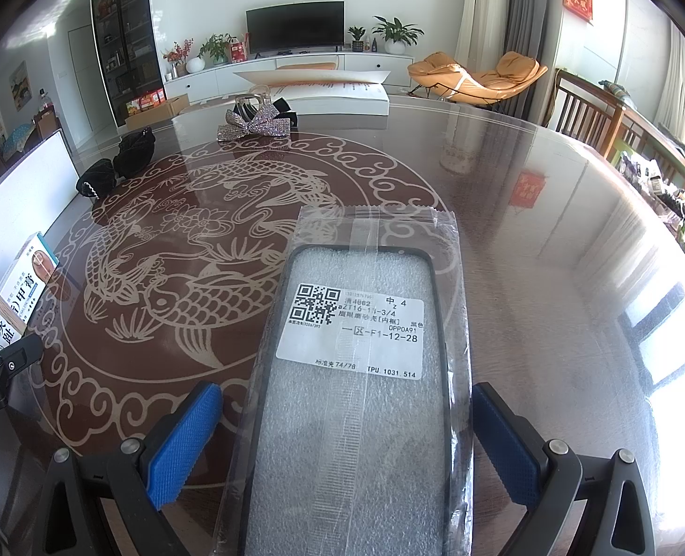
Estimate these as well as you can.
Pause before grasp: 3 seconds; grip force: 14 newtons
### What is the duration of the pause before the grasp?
The pause before the grasp is 3 seconds.

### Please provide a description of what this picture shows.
A gripper with blue pads is positioned around a plastic-wrapped, labelled item on a shiny dark table decorated with a fish pattern, with a living room in the background.

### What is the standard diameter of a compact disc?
A standard compact disc is 12 centimetres in diameter.

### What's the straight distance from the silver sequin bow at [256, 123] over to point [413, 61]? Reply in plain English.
Looks like 260.5 cm.

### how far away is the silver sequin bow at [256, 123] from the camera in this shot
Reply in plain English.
Depth: 27.2 cm.

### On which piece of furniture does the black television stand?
A long white cabinet

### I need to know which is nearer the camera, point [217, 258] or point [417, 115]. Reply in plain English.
Looks like point [217, 258].

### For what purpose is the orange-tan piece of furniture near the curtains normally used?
Sitting and relaxing

